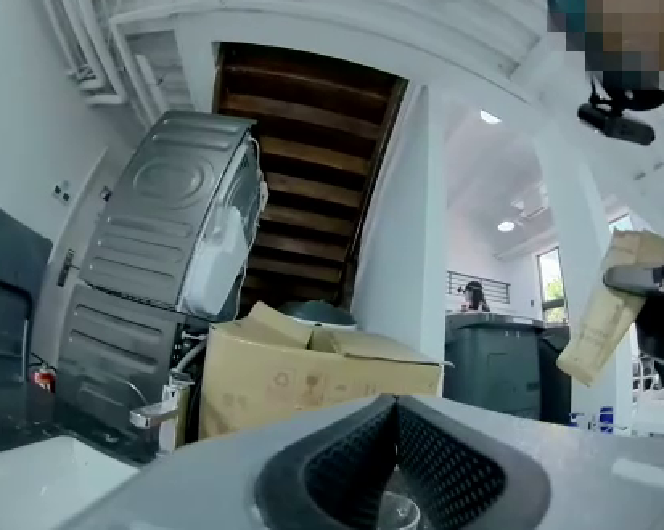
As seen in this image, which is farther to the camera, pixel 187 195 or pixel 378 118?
pixel 378 118

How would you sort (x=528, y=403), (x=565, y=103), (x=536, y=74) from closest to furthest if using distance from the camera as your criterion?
(x=528, y=403) → (x=536, y=74) → (x=565, y=103)

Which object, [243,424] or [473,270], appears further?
[473,270]

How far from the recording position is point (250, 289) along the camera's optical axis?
8.580ft

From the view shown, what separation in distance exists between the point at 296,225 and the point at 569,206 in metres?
1.983

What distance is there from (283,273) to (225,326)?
1.862 m

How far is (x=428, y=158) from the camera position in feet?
3.365

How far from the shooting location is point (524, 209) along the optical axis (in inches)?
153.79

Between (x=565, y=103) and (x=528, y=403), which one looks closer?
(x=528, y=403)

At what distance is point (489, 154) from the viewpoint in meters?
3.258

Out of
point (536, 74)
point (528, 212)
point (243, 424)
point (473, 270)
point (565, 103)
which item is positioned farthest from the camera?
point (473, 270)

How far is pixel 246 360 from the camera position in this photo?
0.493 metres

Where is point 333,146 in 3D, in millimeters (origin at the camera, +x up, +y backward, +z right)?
(905, -1805, -16)

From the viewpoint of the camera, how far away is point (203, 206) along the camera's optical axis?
0.892 m

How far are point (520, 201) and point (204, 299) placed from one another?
17.324ft

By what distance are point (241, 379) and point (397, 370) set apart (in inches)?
12.97

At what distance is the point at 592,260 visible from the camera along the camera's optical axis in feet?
2.431

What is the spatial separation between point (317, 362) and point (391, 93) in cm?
171.7

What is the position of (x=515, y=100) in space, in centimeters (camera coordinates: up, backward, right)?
(107.1, -107.4, 106.5)

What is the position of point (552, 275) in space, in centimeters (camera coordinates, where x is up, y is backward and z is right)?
(-19.3, -401.6, 485.5)

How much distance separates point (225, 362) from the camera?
496mm

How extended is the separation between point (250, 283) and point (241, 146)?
1780 mm

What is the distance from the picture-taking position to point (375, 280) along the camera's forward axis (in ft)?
5.259
